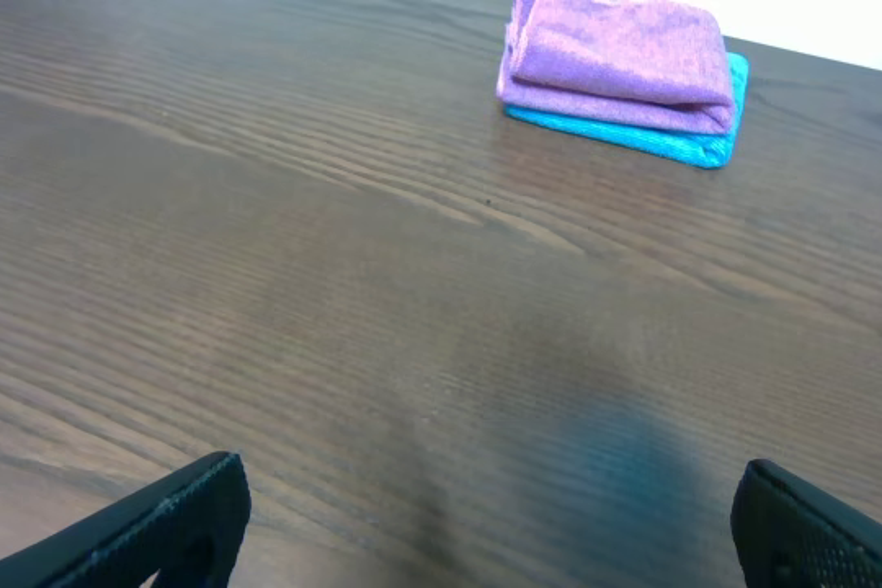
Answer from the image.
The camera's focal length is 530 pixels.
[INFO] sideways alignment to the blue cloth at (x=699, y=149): right: 141mm
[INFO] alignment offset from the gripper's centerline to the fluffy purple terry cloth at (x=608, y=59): right: 76mm, then up: 59mm
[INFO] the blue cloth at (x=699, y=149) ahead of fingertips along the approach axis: 287mm
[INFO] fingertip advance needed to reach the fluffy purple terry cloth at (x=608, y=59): 294mm
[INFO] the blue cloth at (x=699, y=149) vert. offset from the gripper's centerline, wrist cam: up: 4mm
